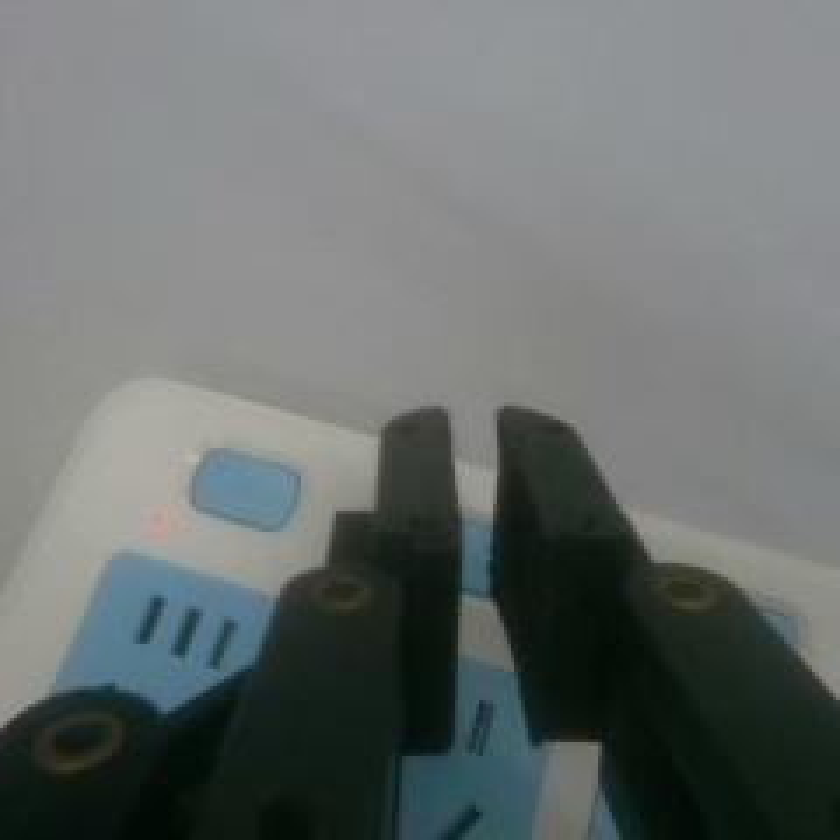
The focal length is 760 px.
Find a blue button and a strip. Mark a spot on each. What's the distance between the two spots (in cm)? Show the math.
Blue button: pixel (243, 484), depth: about 13.1 cm
Strip: pixel (85, 579), depth: about 12.6 cm
Gap in the image plane: about 2.9 cm
Depth gap = 13.1 - 12.6 = 0.5 cm
Total distance = sqrt(gap in the image plane^2 + depth gap^2) = sqrt(2.9^2 + 0.5^2) = 2.9 cm
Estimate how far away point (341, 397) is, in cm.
17.0
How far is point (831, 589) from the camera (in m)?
0.124
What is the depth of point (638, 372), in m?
0.173
